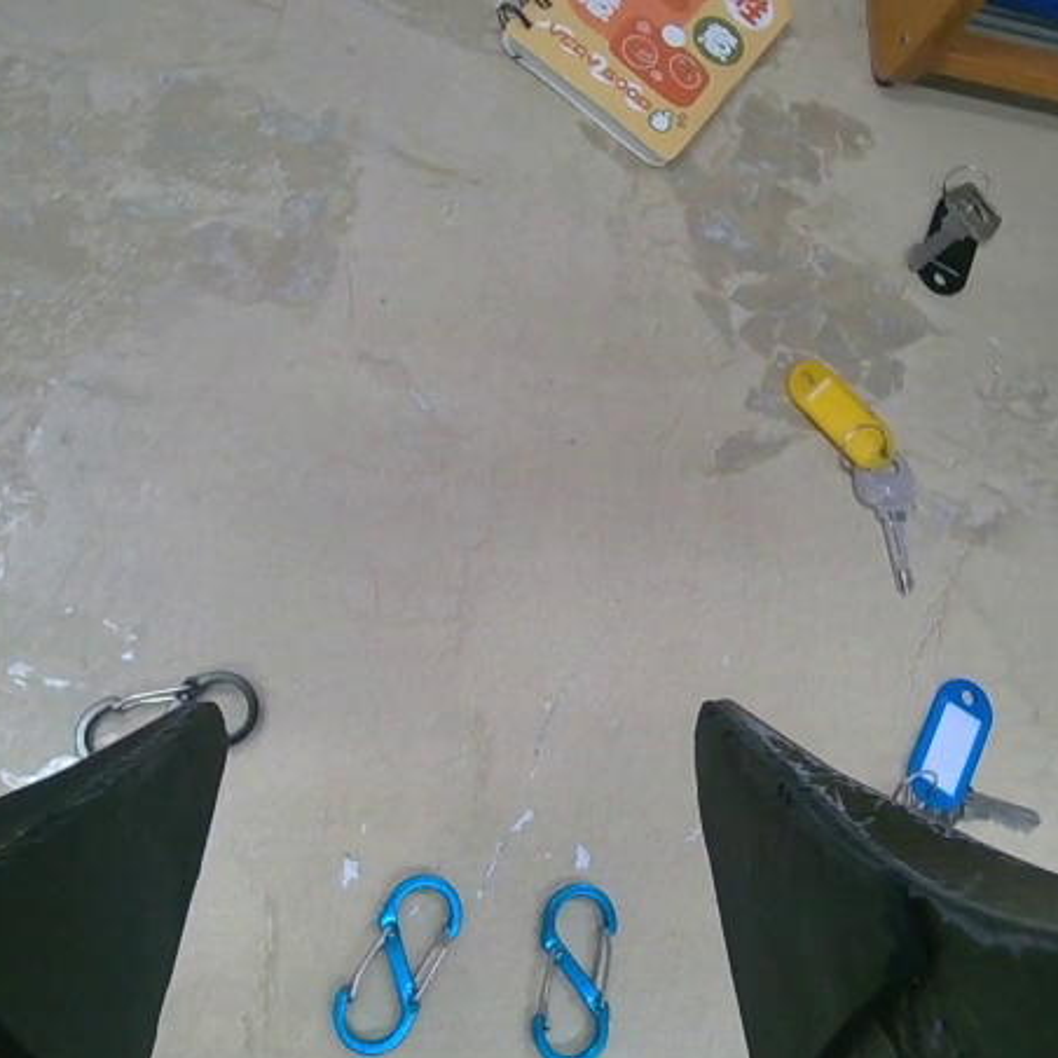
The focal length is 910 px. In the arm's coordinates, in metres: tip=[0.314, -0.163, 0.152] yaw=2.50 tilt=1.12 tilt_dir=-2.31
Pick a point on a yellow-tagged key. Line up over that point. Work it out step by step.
Yellow-tagged key: at (853, 427)
Spot straight below the gripper: (386, 771)
Offset right in the picture: about 0.164 m
Offset up in the picture: about 0.125 m
Picture right, in the arm's axes = (cos(yaw), sin(yaw)) = (cos(2.50), sin(2.50)) = (-0.801, 0.598)
Picture up, in the arm's axes = (-sin(yaw), cos(yaw)) = (-0.598, -0.801)
Move = offset right * picture right + offset up * picture up = 0.164 * (-0.801, 0.598) + 0.125 * (-0.598, -0.801) = (-0.206, -0.002) m
Target = tip + move = (0.314, -0.163) + (-0.206, -0.002) = (0.108, -0.165) m
Distance to move = sqrt((-0.206)^2 + (-0.002)^2) = 0.206 m
Already lined up (within 0.02 m)? 0.206 >= 0.02, so no
